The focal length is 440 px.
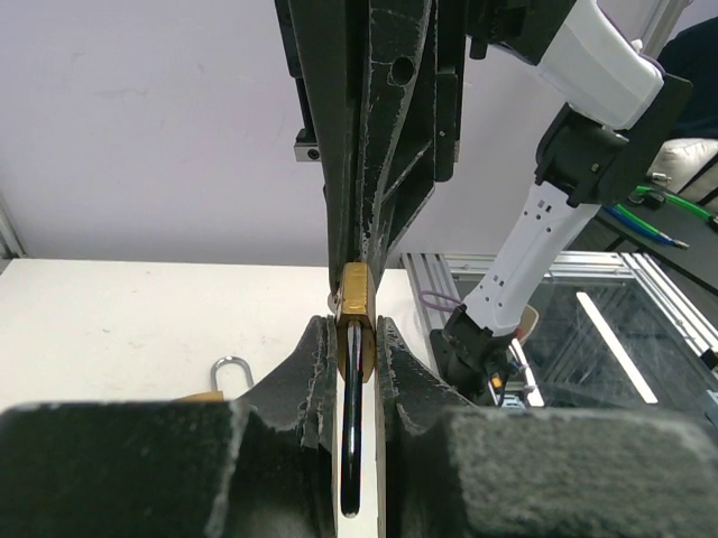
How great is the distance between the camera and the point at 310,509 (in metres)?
0.070

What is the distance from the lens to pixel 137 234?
2.654ft

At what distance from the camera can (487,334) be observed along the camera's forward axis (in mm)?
554

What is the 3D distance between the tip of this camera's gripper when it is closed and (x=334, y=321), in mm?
16

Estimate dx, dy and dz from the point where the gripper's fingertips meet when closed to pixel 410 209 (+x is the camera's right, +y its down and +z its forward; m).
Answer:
(0.022, -0.046, 0.040)

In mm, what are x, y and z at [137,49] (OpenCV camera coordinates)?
(-311, -313, 609)

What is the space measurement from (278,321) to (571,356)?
51.0cm

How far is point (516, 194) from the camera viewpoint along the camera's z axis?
83.6 centimetres

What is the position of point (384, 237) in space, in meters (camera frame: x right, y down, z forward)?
(0.010, -0.014, 0.172)

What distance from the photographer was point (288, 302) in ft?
2.476

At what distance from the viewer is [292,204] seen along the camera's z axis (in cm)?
79.7

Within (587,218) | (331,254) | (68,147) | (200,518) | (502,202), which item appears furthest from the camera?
(502,202)

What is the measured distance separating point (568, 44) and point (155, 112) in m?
0.591

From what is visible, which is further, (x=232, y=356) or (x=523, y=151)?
(x=523, y=151)

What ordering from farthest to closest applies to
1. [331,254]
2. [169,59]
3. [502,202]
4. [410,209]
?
[502,202]
[169,59]
[410,209]
[331,254]

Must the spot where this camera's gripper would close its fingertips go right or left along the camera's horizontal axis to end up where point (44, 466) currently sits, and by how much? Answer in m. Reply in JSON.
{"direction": "left", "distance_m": 0.023}

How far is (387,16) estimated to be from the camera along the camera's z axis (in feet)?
0.472

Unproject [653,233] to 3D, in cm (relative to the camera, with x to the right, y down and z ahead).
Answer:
(72.0, -9.7, 106.6)

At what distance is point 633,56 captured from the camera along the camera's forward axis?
351 mm

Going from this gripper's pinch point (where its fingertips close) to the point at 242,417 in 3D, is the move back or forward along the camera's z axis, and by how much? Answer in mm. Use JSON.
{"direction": "back", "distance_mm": 109}

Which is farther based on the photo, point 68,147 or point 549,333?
point 549,333

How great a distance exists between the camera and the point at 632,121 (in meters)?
0.393

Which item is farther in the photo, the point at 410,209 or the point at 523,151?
the point at 523,151

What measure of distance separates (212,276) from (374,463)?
1.408 feet

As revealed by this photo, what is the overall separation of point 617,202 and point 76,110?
0.741 meters

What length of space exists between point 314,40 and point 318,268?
0.685 metres

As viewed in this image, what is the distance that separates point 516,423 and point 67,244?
3.129 ft
